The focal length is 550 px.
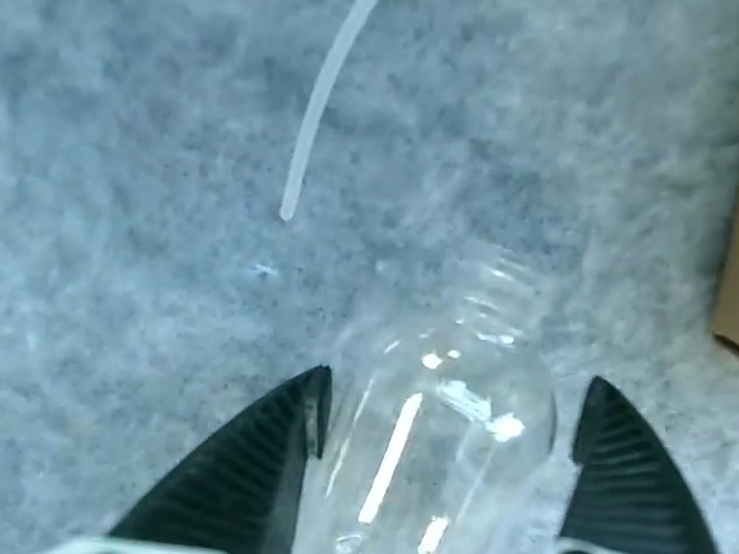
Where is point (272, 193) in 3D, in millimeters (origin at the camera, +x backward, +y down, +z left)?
(-119, -18, 21)

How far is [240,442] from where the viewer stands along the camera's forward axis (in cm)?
9.8

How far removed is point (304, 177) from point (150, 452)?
0.249ft

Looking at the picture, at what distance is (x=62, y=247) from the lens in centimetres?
11.9

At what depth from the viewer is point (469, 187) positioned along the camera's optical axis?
0.120 m

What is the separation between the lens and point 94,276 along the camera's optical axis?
0.398 ft

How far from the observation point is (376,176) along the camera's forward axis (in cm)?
11.9

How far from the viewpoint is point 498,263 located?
12.5 cm

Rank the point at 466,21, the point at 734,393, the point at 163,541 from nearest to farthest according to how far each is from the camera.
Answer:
the point at 163,541 < the point at 466,21 < the point at 734,393

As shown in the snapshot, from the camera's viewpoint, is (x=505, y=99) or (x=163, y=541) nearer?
(x=163, y=541)

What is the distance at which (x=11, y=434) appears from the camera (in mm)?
130

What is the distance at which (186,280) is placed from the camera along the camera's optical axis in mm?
123

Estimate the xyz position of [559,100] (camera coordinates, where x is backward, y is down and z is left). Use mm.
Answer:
(-116, -37, -40)

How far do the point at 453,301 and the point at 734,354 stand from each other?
0.209ft

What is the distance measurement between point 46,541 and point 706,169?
181mm

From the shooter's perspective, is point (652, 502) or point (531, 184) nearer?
point (652, 502)

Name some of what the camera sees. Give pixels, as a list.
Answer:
- uncapped clear bottle [444,464]
